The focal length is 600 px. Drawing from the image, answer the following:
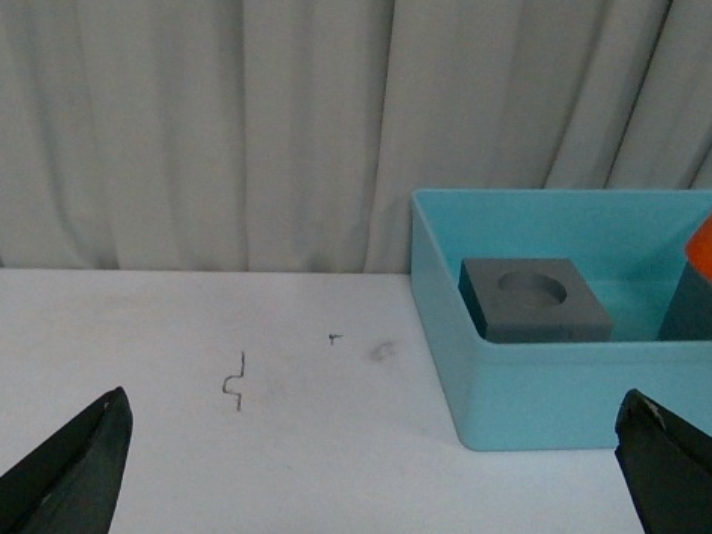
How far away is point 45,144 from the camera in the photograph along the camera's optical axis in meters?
0.515

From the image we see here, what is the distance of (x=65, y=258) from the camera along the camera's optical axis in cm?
59.4

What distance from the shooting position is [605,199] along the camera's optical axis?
23.08 inches

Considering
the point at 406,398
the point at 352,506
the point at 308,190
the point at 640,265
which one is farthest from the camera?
the point at 640,265

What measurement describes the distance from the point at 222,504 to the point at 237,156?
305 mm

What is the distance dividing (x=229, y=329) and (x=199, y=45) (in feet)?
0.804

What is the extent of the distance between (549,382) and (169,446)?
0.264 m

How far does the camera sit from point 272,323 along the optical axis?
1.793 ft

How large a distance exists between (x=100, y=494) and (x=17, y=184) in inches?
21.18

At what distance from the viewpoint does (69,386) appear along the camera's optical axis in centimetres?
46.3

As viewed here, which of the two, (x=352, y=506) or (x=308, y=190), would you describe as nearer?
(x=352, y=506)

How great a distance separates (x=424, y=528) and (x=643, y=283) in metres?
0.394

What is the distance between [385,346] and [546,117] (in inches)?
9.87

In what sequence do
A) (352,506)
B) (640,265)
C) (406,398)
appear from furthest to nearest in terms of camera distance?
(640,265), (406,398), (352,506)

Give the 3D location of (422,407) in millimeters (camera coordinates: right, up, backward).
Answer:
(51, -109, -468)

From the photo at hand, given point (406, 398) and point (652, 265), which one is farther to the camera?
point (652, 265)

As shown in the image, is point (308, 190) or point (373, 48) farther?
point (308, 190)

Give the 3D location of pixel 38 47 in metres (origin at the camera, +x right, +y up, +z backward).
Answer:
(-0.262, 0.182, -0.471)

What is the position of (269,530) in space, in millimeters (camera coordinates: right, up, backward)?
(-54, -164, -366)

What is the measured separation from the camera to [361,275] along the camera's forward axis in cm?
62.3

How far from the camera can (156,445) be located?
0.418m

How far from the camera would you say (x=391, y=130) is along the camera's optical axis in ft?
1.719

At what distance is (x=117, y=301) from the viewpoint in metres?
0.563
